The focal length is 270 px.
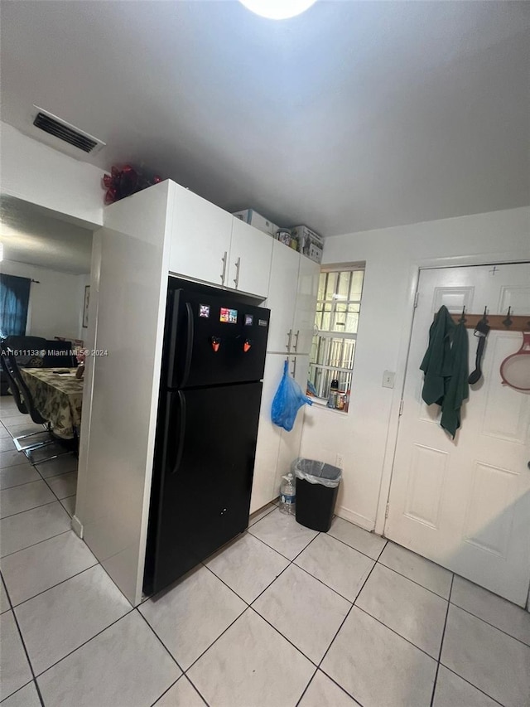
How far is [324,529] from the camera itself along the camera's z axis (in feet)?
6.88

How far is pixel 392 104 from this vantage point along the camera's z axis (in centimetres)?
104

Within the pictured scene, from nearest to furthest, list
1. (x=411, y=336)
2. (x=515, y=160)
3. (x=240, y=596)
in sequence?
(x=515, y=160), (x=240, y=596), (x=411, y=336)

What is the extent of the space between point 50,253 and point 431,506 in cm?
472

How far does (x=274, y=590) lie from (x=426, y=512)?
1.19 metres

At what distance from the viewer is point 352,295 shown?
8.12ft

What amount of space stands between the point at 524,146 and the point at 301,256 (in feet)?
4.19

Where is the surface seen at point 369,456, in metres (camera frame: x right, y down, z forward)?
(0.83, 0.82, 2.17)

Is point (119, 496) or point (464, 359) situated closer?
point (119, 496)

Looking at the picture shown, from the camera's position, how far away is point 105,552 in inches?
63.0

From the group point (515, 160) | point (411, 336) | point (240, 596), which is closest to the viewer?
point (515, 160)

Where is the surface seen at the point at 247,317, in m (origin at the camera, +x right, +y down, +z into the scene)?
(-0.11, -0.21, 1.62)

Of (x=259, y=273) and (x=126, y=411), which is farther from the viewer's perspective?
(x=259, y=273)

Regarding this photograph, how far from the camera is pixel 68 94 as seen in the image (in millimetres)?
1126

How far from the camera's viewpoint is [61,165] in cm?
147

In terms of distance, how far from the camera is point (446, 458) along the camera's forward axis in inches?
74.2

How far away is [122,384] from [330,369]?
175 centimetres

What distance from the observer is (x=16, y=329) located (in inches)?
166

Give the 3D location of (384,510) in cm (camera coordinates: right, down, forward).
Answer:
(93, 122, 211)

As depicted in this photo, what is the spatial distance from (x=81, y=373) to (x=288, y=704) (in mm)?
3162

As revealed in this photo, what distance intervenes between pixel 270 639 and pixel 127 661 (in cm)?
63

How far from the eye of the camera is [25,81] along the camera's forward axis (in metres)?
1.08

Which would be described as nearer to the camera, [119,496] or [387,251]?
[119,496]
